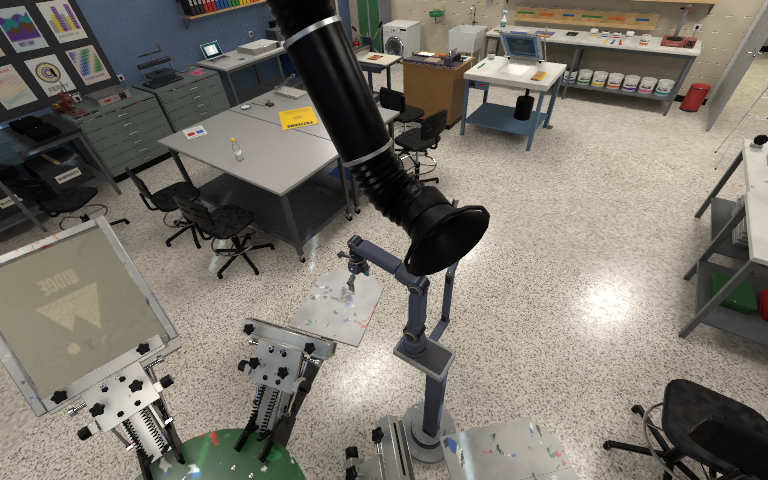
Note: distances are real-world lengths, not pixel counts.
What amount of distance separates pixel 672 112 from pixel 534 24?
107.98 inches

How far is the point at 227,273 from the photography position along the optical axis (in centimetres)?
341.6

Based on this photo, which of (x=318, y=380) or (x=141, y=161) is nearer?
(x=318, y=380)

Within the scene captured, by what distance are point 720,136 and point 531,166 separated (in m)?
2.841

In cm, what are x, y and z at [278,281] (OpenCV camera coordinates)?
(-101.0, 39.7, 330.4)

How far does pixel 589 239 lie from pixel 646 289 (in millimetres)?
685

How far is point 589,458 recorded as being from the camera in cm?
211.8

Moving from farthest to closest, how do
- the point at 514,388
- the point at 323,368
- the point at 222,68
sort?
the point at 222,68 > the point at 323,368 > the point at 514,388

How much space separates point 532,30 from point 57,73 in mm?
7171

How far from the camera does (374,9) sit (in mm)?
7279

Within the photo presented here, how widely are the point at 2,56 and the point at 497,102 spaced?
6760 millimetres

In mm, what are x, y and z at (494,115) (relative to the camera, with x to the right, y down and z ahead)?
(1666, -1877, 5205)

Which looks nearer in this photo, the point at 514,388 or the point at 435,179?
the point at 514,388

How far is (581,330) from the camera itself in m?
2.756

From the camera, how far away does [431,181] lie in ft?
14.452

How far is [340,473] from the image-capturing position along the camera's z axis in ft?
6.985

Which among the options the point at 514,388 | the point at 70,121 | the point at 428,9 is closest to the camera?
the point at 514,388

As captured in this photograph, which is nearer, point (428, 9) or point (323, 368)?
point (323, 368)

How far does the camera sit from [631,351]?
260.5cm

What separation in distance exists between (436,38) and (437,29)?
16.9 centimetres

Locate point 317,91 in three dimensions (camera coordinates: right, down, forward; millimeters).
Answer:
(-188, -420, 975)

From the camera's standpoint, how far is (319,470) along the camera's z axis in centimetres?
214.6

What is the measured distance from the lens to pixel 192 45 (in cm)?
561.7
